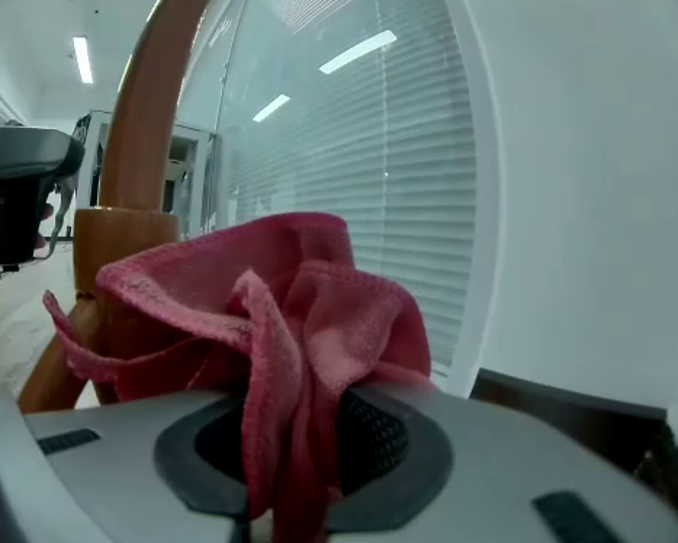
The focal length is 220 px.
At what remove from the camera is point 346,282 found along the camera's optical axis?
0.327 ft

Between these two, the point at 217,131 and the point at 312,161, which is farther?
the point at 217,131

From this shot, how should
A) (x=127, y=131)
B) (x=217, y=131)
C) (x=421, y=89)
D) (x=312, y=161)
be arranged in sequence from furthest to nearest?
(x=217, y=131), (x=312, y=161), (x=421, y=89), (x=127, y=131)

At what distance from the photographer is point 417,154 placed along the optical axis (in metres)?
0.301

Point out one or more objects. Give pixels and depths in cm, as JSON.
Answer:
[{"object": "pole", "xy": [154, 84], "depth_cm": 6.0}, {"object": "cloth", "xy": [275, 317], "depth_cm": 7.9}]

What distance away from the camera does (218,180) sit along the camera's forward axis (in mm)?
791

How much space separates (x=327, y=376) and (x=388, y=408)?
2.8cm

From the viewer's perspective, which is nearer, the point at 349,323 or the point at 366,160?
the point at 349,323

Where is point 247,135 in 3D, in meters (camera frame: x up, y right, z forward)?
(0.458, -0.296, 0.617)

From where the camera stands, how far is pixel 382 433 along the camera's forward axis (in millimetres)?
68

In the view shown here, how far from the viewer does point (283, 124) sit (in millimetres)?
494

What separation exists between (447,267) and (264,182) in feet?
1.684

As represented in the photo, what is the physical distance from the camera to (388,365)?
100 millimetres

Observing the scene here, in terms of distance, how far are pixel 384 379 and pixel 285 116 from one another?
2.032ft

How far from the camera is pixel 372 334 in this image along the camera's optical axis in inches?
3.74

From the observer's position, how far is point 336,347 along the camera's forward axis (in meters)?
0.093

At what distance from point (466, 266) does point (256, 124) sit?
69.4 centimetres

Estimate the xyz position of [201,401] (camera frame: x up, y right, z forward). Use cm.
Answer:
(-4.7, -4.7, 6.2)
